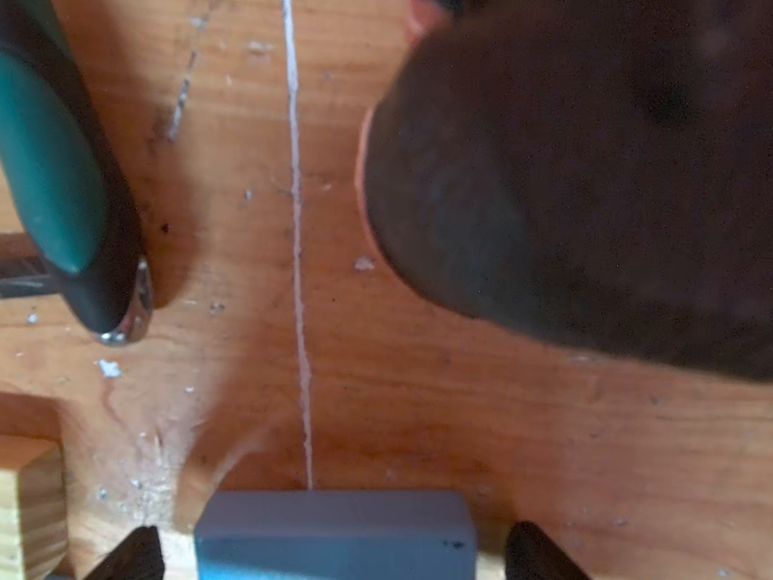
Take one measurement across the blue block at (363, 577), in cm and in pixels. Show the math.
Real size ≈ 5.6 cm
Edge pixels: (198, 577), (475, 577)
Size in pixels = 475 - 198 = 277 px
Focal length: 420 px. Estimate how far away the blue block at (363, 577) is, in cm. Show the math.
Depth = focal length × real size / size in pixels = 420 × 5.6 / 277 = 8.5 cm
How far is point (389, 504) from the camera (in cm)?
9.2
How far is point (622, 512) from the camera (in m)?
0.094
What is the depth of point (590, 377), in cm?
8.9
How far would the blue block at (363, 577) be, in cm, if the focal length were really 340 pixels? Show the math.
Depth = focal length × real size / size in pixels = 340 × 5.6 / 277 = 6.9 cm
